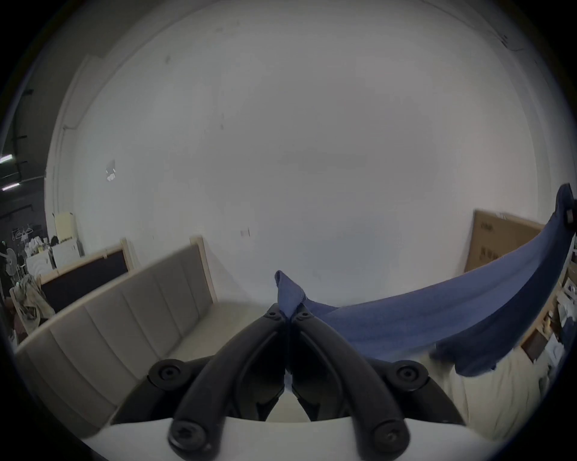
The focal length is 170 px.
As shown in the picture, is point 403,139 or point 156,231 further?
point 156,231

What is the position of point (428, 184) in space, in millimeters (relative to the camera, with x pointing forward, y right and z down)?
(586, 629, -214)

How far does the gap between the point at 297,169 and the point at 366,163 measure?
29.4cm

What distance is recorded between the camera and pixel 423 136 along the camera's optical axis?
53.1cm

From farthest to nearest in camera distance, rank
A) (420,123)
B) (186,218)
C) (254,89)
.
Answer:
(186,218) > (254,89) > (420,123)

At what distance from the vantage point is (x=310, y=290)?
0.81 metres

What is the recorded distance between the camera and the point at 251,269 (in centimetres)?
84.5

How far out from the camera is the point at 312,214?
0.73 meters

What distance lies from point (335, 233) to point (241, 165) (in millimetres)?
520

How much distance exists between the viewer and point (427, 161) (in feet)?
1.83

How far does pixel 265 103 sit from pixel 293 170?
1.179 feet

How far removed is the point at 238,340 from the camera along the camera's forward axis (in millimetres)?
66

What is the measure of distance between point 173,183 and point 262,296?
0.82 m

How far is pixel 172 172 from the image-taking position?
0.81 m

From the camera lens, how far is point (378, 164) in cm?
61.8

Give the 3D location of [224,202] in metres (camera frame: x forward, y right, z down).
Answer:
(0.787, -0.316, -0.142)

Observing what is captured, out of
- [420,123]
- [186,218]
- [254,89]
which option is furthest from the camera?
[186,218]

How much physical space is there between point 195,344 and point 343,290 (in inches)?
28.61

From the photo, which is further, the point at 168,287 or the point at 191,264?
the point at 191,264

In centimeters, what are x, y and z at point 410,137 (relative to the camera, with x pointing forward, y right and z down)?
(55.1, 53.2, -41.2)

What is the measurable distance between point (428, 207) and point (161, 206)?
1.47 meters

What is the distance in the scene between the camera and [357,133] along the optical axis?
0.60m
